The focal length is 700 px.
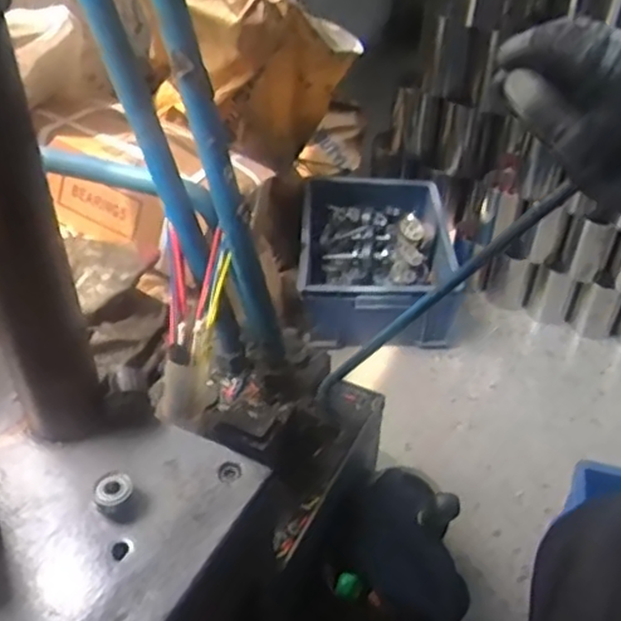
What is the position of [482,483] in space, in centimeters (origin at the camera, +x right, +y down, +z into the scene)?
(27.6, 27.8, 110.5)

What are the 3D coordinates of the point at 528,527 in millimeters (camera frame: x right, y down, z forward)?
(328, 327, 1027)

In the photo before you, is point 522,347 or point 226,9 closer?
point 226,9

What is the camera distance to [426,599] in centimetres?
75.2

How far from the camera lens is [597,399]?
3.933ft

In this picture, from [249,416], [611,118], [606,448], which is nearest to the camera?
[611,118]

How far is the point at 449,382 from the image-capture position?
1.252 metres

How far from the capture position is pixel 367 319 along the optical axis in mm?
1272

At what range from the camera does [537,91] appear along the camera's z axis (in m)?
0.397

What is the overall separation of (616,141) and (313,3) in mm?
1841

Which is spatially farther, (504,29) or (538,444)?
(504,29)

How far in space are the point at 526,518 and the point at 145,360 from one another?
62.0 centimetres

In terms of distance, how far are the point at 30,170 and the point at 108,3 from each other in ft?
0.541

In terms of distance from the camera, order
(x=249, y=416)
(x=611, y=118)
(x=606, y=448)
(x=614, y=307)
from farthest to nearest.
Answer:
(x=614, y=307) > (x=606, y=448) > (x=249, y=416) > (x=611, y=118)

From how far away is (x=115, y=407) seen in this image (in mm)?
609

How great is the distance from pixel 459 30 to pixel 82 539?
114.1cm

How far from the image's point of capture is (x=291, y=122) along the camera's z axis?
1.290 meters

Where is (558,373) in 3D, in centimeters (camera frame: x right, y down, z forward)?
(45.6, 11.7, 125.5)

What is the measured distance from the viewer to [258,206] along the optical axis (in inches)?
47.05

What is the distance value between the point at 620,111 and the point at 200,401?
462 mm

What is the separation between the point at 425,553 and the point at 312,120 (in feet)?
2.739

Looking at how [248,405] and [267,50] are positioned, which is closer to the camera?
[248,405]

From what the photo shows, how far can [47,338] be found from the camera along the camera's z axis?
559 mm
